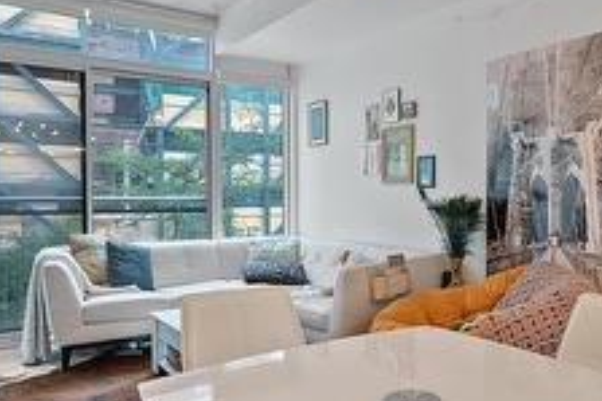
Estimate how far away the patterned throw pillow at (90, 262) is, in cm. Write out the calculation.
Opposite edges: (94, 234), (94, 284)
Physical size ≈ 38.2 cm
Size in the image = 284 − 234 = 50 px
Focal length ≈ 590 px
Depth = focal length × physical size ÷ size in the image = 590 × 38.2 ÷ 50 = 450.8 cm
